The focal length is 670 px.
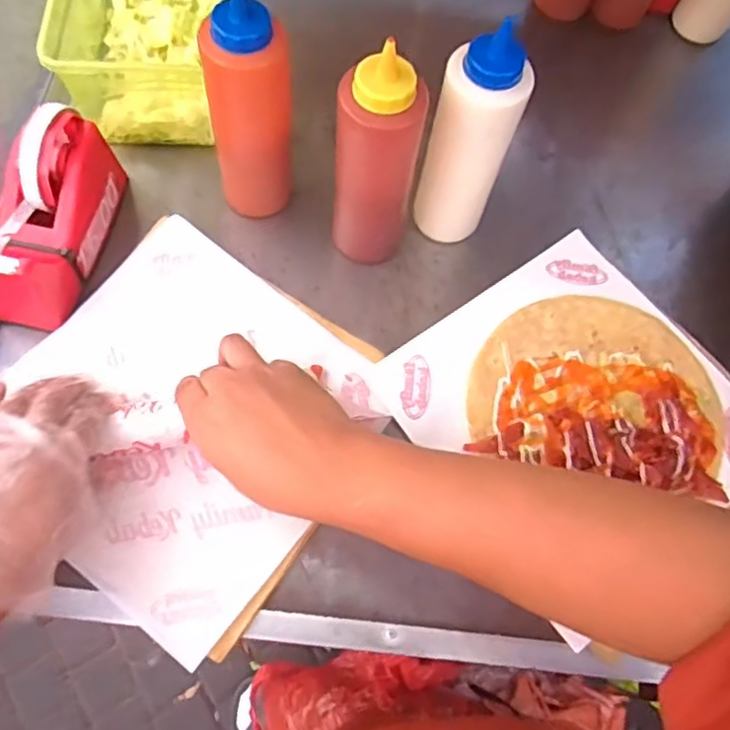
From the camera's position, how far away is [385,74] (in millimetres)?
414

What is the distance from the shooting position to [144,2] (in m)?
0.65

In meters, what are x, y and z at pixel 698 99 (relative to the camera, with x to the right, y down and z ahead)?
(0.352, -0.281, 0.699)

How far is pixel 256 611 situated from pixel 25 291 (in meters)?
0.29

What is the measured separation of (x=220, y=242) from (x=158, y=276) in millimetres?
63

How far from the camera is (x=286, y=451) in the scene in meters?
0.40

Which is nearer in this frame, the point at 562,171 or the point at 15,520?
the point at 15,520

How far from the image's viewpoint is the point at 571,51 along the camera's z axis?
701 mm

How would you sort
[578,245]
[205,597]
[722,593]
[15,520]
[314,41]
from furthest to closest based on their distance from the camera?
[314,41], [578,245], [205,597], [15,520], [722,593]

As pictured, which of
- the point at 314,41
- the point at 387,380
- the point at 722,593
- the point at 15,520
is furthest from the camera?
the point at 314,41

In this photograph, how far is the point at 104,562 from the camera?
18.73 inches

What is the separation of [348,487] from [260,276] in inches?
9.64

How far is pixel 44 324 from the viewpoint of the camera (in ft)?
1.74

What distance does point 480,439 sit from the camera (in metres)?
0.52

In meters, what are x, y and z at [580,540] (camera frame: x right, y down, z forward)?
(0.113, 0.091, 0.354)

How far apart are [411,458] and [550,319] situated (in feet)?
0.78

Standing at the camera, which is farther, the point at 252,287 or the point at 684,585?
the point at 252,287

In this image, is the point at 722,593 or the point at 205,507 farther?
the point at 205,507

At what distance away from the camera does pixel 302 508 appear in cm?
40.1

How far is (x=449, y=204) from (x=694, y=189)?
0.948ft

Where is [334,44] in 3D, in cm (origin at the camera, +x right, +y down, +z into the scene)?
(-3.0, -32.1, 66.3)

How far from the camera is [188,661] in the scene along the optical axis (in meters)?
0.45

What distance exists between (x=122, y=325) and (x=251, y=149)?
0.570 ft
